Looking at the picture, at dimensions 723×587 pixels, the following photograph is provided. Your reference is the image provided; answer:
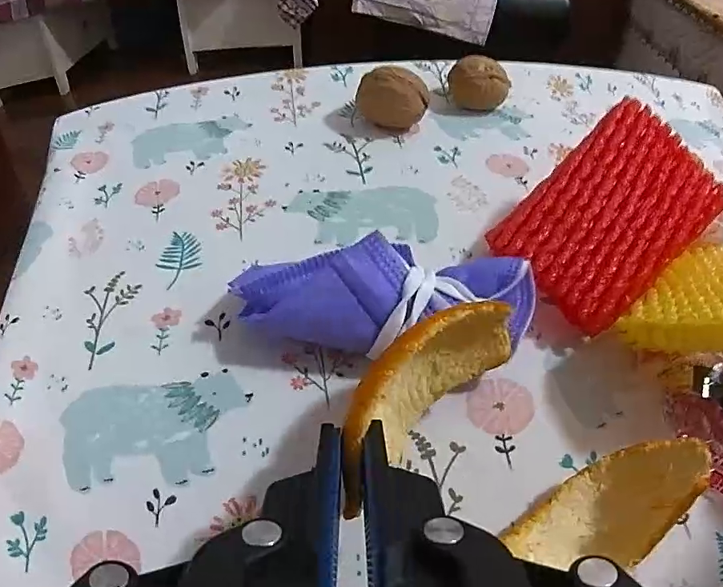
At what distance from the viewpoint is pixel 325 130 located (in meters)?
0.26

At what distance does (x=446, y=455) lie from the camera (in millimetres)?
141

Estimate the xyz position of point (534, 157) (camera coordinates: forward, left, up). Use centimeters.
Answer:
(24.9, -9.3, 7.4)

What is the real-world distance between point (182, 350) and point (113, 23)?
2093 mm

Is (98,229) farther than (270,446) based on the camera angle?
Yes

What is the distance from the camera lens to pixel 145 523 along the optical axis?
12.2 cm

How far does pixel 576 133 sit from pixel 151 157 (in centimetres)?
24.7

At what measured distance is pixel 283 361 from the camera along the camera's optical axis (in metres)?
0.16

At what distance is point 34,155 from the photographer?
1.21m

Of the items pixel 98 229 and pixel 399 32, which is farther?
pixel 399 32

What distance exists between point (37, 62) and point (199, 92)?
167.7cm

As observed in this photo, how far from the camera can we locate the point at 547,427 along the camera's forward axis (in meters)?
0.15

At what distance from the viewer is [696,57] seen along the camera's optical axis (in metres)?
0.85

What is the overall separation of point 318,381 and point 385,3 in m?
1.27

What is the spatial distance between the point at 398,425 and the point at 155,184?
0.17 metres

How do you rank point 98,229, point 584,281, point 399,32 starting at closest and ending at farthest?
point 584,281 → point 98,229 → point 399,32

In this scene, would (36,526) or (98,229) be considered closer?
(36,526)

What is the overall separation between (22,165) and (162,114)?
1.30 m

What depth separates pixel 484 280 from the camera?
0.527 feet

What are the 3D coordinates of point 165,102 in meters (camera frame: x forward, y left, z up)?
(0.268, 0.118, 0.117)

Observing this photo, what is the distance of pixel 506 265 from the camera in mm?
162

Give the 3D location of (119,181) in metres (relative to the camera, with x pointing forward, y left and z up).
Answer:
(0.230, 0.125, 0.059)

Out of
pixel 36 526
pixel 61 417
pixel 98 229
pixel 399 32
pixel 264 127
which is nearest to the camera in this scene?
pixel 36 526
